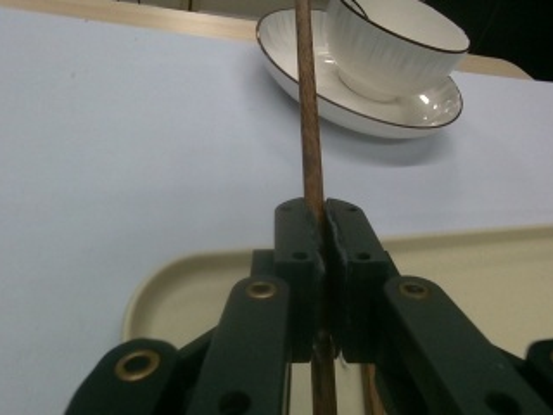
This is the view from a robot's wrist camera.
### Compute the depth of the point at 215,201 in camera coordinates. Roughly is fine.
21 centimeters

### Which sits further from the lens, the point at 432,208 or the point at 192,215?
the point at 432,208

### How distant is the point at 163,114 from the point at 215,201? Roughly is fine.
8 centimeters

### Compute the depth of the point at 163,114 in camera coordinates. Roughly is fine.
25 centimeters

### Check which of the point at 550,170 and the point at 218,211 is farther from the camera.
the point at 550,170

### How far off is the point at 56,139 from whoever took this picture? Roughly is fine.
21 centimeters

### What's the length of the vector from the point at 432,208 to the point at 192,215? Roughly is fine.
16 centimeters

